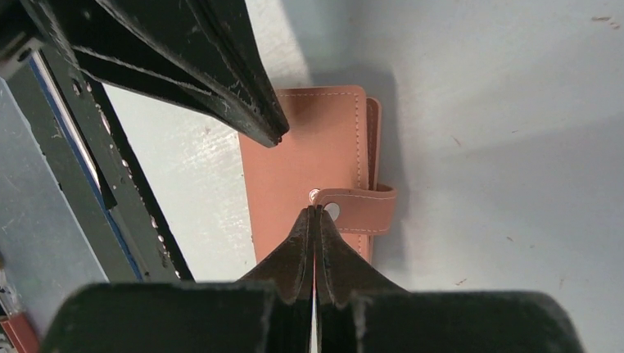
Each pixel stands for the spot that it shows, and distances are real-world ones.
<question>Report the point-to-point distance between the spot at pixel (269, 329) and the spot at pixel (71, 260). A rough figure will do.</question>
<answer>Approximately 455 millimetres.</answer>
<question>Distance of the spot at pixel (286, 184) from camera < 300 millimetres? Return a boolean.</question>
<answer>True</answer>
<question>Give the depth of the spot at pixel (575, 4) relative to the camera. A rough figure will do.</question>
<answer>Approximately 116 millimetres.</answer>
